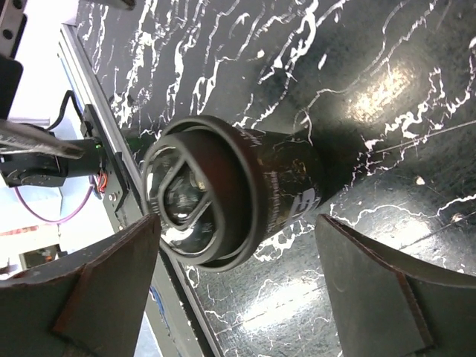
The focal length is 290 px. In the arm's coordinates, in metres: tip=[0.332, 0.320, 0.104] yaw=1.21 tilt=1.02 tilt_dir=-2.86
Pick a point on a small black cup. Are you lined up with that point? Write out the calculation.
Small black cup: pixel (225, 186)
Going straight down, the gripper lands at: (237, 219)
Offset right in the image: about 0.005 m (as if seen from straight overhead; perspective puts the point's pixel left of the landing spot)
Offset up in the image: about 0.019 m
Image right, in the arm's axes = (cos(yaw), sin(yaw)) = (cos(1.21), sin(1.21)) = (0.353, 0.936)
Image up, in the arm's axes = (-sin(yaw), cos(yaw)) = (-0.936, 0.353)
Move = offset right * image right + offset up * image up = 0.005 * (0.353, 0.936) + 0.019 * (-0.936, 0.353) = (-0.016, 0.011) m
Goal = tip + move = (0.332, 0.320) + (-0.016, 0.011) = (0.316, 0.331) m
Distance to move = sqrt((-0.016)^2 + 0.011^2) = 0.019 m
Lined up (within 0.02 m)? 0.019 < 0.02, so yes
